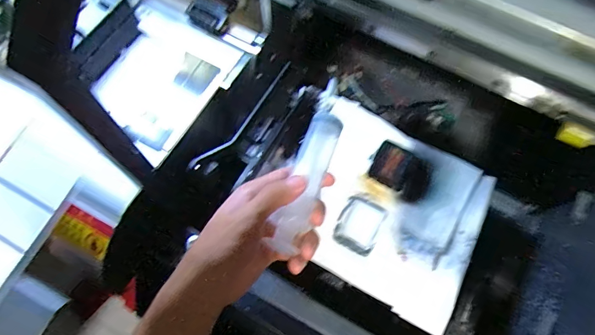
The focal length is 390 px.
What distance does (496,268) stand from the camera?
44.5 cm

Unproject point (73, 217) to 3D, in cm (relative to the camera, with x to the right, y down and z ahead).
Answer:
(-21.2, 4.7, 37.5)

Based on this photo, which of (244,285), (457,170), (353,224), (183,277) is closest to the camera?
(183,277)

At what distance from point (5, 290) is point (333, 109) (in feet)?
1.168

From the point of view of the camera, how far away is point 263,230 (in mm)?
312

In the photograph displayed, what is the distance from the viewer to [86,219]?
0.374 meters

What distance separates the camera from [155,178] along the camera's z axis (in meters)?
0.387

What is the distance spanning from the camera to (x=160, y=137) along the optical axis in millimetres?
401

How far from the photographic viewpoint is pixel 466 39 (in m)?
0.326

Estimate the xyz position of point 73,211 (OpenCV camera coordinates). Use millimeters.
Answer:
(-213, 42, 377)

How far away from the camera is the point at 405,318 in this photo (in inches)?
14.39

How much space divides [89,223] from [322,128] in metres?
0.239

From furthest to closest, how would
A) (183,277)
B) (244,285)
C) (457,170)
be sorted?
(457,170) → (244,285) → (183,277)

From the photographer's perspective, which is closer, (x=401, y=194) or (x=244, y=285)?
(x=244, y=285)

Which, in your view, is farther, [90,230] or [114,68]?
[114,68]

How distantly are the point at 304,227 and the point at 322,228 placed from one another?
0.165 feet

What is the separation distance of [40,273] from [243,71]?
281 mm

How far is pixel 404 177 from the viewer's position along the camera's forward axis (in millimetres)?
407

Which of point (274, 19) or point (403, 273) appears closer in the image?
point (403, 273)

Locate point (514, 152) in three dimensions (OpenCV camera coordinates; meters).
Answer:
(0.283, -0.019, 0.504)

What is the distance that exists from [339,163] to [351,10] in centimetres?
14.7

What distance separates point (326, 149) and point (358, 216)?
2.96 inches

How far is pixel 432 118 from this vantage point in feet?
1.890
